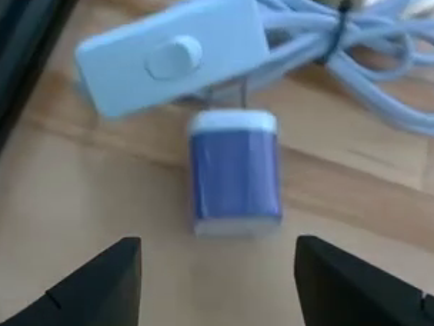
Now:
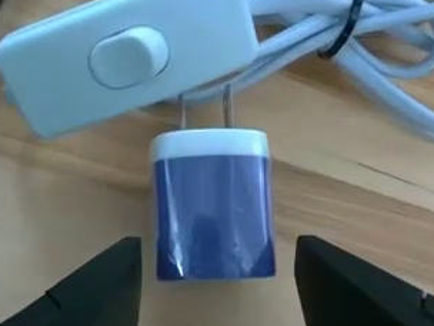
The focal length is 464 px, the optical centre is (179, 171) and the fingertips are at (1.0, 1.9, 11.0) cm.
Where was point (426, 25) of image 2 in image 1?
[397, 39]
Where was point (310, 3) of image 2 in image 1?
[306, 22]
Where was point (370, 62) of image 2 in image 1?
[355, 67]
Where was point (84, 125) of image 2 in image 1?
[139, 108]
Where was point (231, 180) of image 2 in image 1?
[248, 148]
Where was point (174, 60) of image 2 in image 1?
[207, 60]
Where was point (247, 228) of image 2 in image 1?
[261, 183]
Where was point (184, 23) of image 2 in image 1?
[215, 33]
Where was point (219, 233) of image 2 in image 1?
[239, 187]
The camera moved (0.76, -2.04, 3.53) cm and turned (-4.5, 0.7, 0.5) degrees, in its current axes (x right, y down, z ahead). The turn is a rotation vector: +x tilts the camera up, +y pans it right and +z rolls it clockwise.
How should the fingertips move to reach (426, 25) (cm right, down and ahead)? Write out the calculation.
In image 1: (397, 39)
Lens distortion: small
With the camera's turn undone = (397, 39) rotated by (4.5, -0.7, -0.5) degrees = (394, -2)
Parallax in x = 394 - 426 = -32 px
Pixels from centre = 394 - 179 = 215 px
Depth = (focal length * move right - pixels from centre * move ahead) / parallax = (464 * 0.76 - 215 * 3.53) / (-32) = (352.64 - 758.95) / (-32) = -406.31 / (-32) = 12.7 cm
Right of the camera = (x - centre x) * depth / focal length = (426 - 179) * 12.7 / 464 = 6.8 cm
Down from the camera = (y - centre y) * depth / focal length = (25 - 171) * 12.7 / 464 = -4.0 cm
Offset = (right, down, depth) - fingertips = (6.8, -4.0, 12.7) - (1.0, 1.9, 11.0) = (5.8, -5.9, 1.7) cm
Would closing now pinch that exact spot? no
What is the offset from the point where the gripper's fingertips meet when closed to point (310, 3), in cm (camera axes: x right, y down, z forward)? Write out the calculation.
In image 1: (306, 22)
Lens distortion: small
With the camera's turn undone = (306, 22) rotated by (4.5, -0.7, -0.5) degrees = (302, -20)
Parallax in y = -20 - 3 = -23 px
Pixels from centre = -20 - 171 = -191 px
Depth = (focal length * move down - pixels from centre * move ahead) / parallax = (464 * (-2.04) - (-191) * 3.53) / (-23) = (-946.56 - (-674.23)) / (-23) = -272.33 / (-23) = 11.8 cm
Right of the camera = (x - centre x) * depth / focal length = (310 - 179) * 11.8 / 464 = 3.3 cm
Down from the camera = (y - centre y) * depth / focal length = (3 - 171) * 11.8 / 464 = -4.3 cm
Offset = (right, down, depth) - fingertips = (3.3, -4.3, 11.8) - (1.0, 1.9, 11.0) = (2.3, -6.2, 0.8) cm
Would closing now pinch that exact spot? no
